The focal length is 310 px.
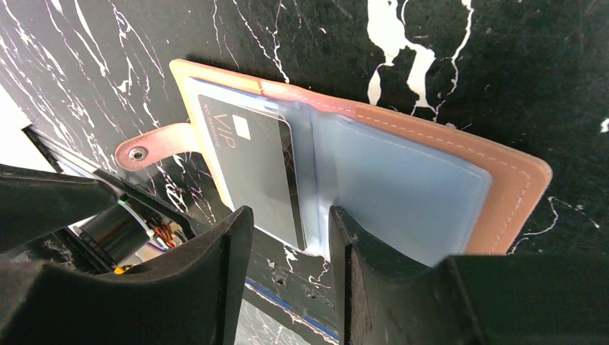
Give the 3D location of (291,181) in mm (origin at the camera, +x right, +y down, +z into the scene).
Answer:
(-6, 3, 141)

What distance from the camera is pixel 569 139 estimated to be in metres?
0.078

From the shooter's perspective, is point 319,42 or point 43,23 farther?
point 43,23

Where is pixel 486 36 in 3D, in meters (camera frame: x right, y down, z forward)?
(0.045, -0.034, 0.076)

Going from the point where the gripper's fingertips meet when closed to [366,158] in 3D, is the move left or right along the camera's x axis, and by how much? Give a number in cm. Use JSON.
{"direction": "right", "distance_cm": 3.0}

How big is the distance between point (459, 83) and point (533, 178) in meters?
0.032

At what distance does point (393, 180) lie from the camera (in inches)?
4.25

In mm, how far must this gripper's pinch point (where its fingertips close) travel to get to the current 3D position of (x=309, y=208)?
10

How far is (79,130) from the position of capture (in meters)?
0.344

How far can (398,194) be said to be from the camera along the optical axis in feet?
0.359

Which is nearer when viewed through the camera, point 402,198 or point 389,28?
point 389,28

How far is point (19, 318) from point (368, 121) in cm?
9.5

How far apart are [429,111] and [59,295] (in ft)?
0.315

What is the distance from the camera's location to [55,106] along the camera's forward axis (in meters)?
0.339

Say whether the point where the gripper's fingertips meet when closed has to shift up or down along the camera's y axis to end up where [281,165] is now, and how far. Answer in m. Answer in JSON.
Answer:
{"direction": "up", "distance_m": 0.022}

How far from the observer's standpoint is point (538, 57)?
0.072m

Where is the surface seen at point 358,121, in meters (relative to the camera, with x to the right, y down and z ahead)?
(0.018, -0.018, 0.107)

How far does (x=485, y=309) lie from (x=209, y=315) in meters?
0.069

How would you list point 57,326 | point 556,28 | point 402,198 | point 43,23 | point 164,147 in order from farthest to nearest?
point 43,23 > point 164,147 > point 402,198 > point 556,28 > point 57,326

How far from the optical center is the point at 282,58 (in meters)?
0.117

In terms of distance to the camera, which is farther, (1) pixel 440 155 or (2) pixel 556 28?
(1) pixel 440 155

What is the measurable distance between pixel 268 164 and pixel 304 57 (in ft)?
0.171

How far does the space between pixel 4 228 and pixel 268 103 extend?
13.7cm

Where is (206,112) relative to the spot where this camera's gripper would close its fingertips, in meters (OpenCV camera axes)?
(-0.040, -0.048, 0.002)

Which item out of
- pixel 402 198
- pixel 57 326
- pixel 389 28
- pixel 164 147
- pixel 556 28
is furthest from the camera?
pixel 164 147

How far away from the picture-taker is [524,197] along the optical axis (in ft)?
0.276

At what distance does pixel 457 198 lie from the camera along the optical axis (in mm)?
95
